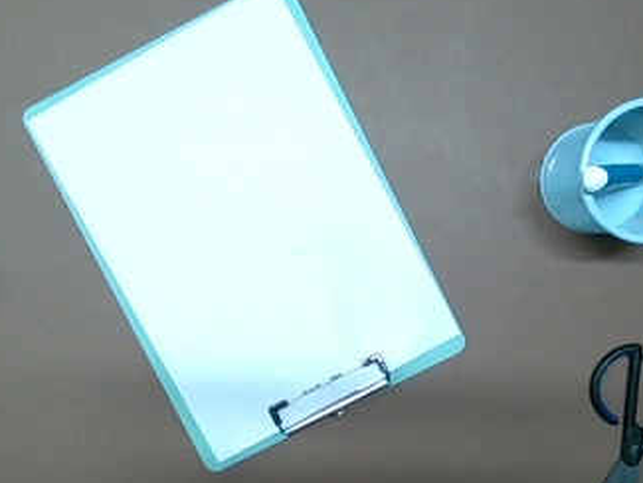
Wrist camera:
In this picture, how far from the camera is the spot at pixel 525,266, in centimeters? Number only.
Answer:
57.9
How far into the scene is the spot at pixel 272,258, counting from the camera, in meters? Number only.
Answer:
0.578
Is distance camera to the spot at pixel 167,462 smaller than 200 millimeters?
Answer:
No.
